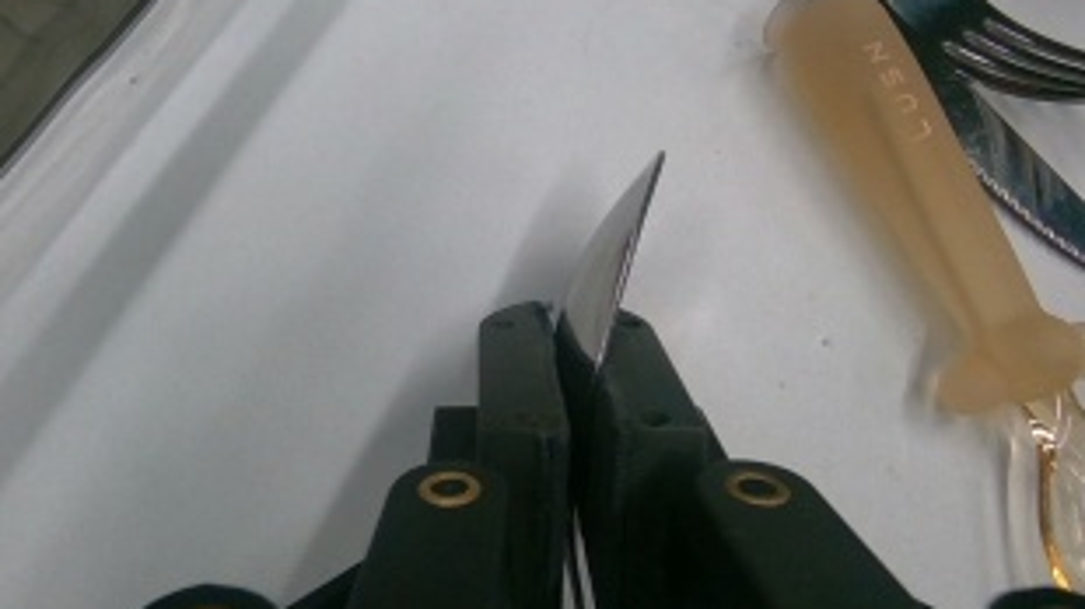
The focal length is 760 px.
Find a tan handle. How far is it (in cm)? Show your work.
Position in the image: (852, 78)
Edge pixels: (781, 6), (1047, 393)
Size in the image = √((1047 - 781)² + (393 - 6)²) = 470 px
Actual size ≈ 7.8 cm
Distance = focal length × actual size / size in the image = 760 × 7.8 / 470 = 12.6 cm
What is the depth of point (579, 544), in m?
0.086
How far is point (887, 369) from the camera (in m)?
0.122
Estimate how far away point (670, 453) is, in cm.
7.4
